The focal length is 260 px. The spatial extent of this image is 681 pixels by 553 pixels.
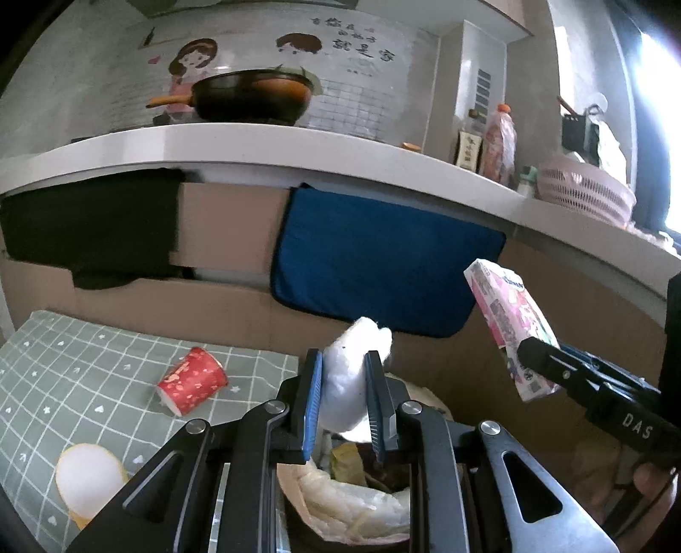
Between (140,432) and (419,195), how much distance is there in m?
0.50

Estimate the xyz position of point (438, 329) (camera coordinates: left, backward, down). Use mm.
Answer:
(-180, -463, 75)

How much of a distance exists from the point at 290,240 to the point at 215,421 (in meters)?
0.26

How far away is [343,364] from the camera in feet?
0.37

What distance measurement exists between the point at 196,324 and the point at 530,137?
90.1cm

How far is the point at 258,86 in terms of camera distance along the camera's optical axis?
1.298 ft

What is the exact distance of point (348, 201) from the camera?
347 millimetres

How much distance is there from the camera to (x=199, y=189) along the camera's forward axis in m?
0.31

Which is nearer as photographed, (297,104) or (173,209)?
(173,209)

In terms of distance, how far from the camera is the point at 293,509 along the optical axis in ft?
0.66

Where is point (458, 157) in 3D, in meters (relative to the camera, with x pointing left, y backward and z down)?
(-0.328, -0.624, -0.372)

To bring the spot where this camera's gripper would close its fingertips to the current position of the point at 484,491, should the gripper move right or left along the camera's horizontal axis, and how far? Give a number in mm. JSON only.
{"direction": "right", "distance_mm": 37}

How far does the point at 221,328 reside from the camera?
40.4cm

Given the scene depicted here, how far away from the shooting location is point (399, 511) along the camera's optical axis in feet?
0.62

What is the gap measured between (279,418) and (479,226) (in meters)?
0.43

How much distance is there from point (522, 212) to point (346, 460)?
490 mm

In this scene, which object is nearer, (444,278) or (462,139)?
(444,278)

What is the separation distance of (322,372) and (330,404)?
15 mm

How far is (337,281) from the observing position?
0.39m

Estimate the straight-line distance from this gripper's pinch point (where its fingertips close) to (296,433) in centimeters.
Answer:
6.2

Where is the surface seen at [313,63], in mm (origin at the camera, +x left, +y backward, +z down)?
(95, -652, -775)

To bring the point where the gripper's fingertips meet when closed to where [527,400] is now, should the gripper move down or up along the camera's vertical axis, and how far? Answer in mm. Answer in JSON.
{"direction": "down", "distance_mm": 36}

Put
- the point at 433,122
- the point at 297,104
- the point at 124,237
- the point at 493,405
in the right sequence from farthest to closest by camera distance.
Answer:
1. the point at 433,122
2. the point at 297,104
3. the point at 493,405
4. the point at 124,237

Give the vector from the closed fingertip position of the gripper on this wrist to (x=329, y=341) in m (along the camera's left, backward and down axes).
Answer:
(0.020, -0.313, 0.054)

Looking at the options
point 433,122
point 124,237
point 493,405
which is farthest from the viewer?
point 433,122

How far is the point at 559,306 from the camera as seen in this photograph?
0.30 m

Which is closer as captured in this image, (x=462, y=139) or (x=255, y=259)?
(x=255, y=259)
